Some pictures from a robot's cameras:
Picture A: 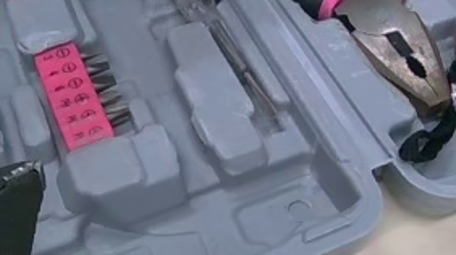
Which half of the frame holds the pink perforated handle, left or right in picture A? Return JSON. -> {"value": "left"}
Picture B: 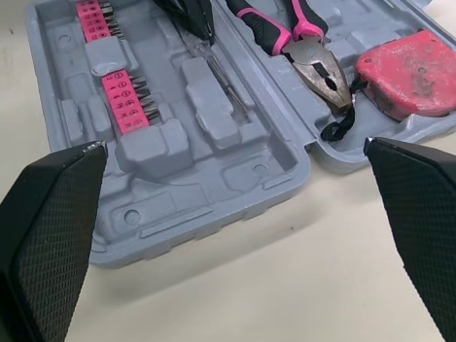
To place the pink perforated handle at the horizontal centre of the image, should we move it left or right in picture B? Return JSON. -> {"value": "right"}
